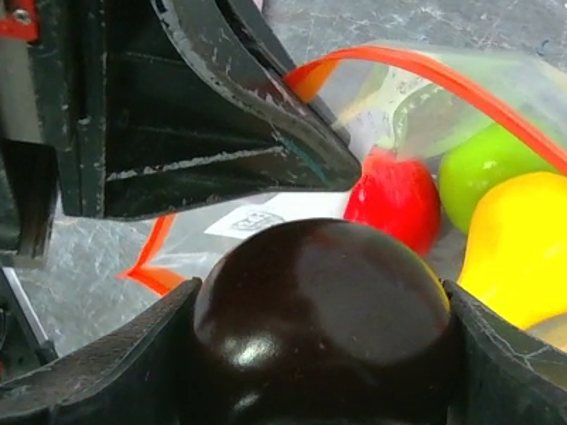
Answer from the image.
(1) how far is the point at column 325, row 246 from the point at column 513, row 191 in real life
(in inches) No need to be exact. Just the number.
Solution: 7
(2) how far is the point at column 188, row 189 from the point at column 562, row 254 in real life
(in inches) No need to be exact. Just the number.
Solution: 7
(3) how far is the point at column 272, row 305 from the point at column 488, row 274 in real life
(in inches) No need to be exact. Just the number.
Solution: 7
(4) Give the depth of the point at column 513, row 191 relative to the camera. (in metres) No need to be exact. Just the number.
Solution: 0.26
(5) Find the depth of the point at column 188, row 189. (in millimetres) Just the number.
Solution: 162
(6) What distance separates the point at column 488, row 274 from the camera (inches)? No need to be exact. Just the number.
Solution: 10
